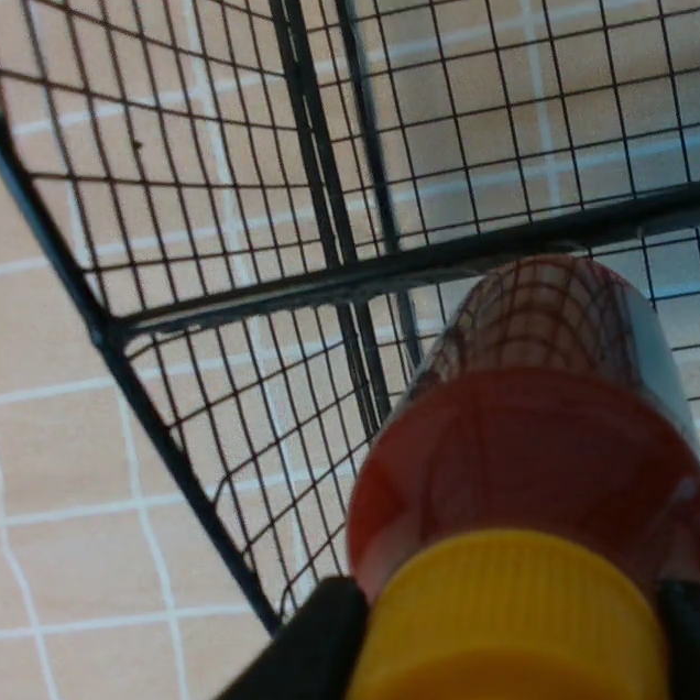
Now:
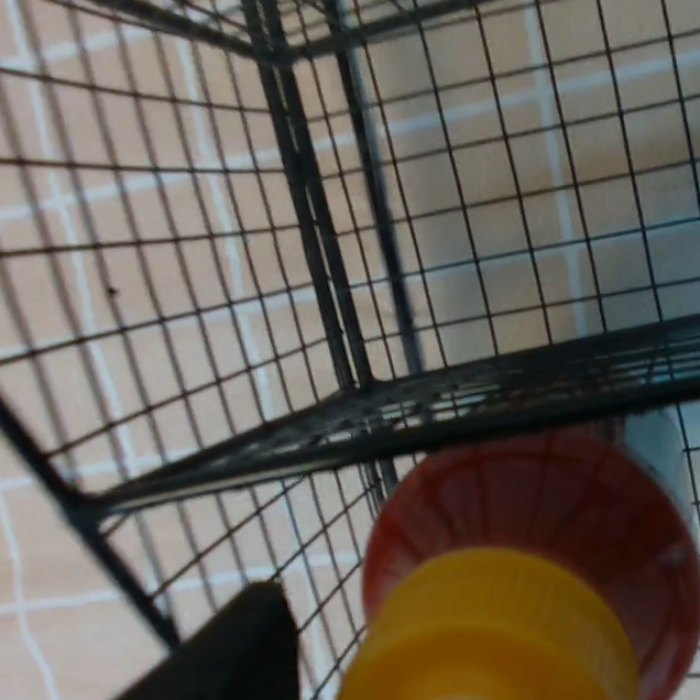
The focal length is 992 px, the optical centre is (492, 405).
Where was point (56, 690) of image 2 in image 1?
[35, 606]
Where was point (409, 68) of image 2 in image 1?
out of view
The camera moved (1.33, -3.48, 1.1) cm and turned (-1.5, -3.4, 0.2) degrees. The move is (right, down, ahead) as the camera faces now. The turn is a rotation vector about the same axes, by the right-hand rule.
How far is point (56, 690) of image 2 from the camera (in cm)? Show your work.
In image 1: (35, 606)
Lens distortion: small
With the camera's turn undone = (35, 606) rotated by (1.5, 3.4, -0.2) degrees = (107, 576)
Disparity in y = 576 − 690 = -114 px
Pixels from centre = 576 − 405 = 171 px
Depth = (focal length × move down − pixels from centre × move ahead) / disparity = (992 × (-3.48) − 171 × 1.1) / (-114) = (-3452.16 − 188.1) / (-114) = -3640.26 / (-114) = 31.9 cm
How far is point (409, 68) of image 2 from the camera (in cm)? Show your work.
In image 1: out of view, so can't triangulate
Depth ≈ 26.2 cm
